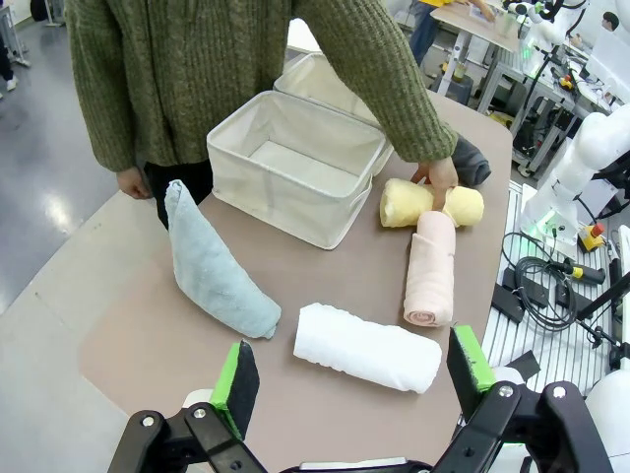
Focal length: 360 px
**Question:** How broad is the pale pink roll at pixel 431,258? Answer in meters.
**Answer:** ~0.08 meters

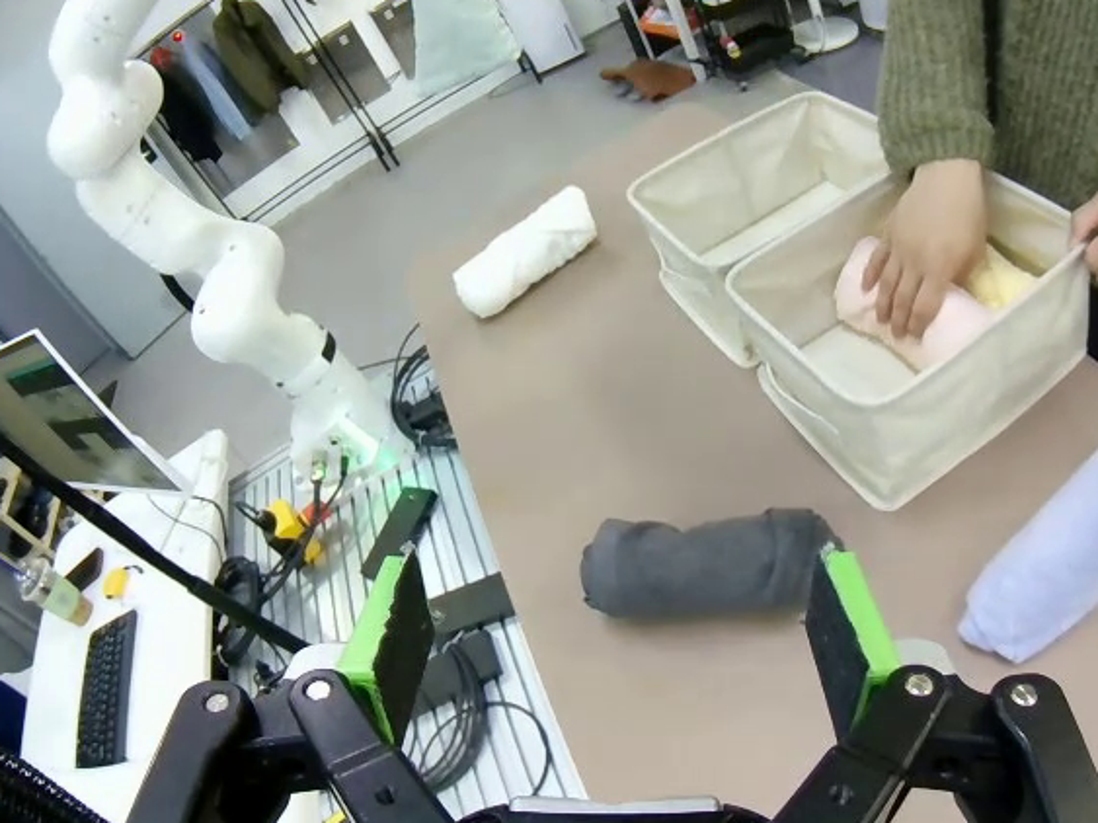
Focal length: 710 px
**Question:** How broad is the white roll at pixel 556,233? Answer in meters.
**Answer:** ~0.08 meters

